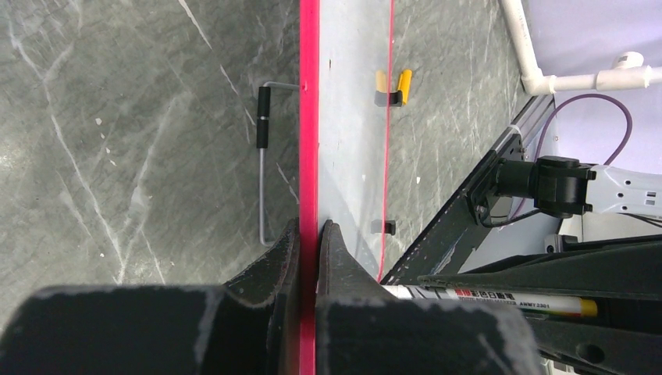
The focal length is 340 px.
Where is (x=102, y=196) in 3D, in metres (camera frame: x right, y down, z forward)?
(-0.161, 0.005, 0.237)

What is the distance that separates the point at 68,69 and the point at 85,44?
0.066 ft

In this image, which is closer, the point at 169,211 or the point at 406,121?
the point at 169,211

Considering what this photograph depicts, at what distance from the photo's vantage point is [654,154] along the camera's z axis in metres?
0.677

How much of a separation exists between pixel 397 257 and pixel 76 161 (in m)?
0.369

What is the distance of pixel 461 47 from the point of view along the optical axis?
1.623ft

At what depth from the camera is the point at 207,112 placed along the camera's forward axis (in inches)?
10.85

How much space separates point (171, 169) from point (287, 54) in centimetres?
14.9

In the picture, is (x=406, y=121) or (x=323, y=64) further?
(x=406, y=121)

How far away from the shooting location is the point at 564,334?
0.155 metres

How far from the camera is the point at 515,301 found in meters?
0.176

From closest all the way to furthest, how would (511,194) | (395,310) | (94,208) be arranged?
(395,310), (94,208), (511,194)

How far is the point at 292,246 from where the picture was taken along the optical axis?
0.358ft

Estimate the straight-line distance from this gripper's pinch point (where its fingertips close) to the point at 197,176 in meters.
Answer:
0.166

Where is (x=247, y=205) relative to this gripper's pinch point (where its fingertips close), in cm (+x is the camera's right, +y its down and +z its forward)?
(-6.9, -0.3, 15.9)

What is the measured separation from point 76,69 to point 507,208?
2.177 feet

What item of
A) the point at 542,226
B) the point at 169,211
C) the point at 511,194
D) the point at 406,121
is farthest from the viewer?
the point at 542,226

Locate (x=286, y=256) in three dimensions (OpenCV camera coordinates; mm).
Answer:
(-13, 20, 100)

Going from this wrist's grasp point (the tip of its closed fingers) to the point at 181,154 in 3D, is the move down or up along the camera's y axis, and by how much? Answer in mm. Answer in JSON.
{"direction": "up", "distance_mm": 46}

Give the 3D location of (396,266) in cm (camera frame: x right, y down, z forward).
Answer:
(9.0, 10.5, 46.0)

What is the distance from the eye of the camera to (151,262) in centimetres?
26.3

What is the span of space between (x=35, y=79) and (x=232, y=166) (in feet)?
0.458

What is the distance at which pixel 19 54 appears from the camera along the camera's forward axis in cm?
20.1

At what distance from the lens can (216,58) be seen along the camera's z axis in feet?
0.900

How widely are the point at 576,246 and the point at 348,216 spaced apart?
0.142 metres

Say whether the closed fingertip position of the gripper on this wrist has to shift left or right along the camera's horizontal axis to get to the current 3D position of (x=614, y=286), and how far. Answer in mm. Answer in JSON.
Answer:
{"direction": "right", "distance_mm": 132}

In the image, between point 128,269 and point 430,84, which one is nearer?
point 128,269
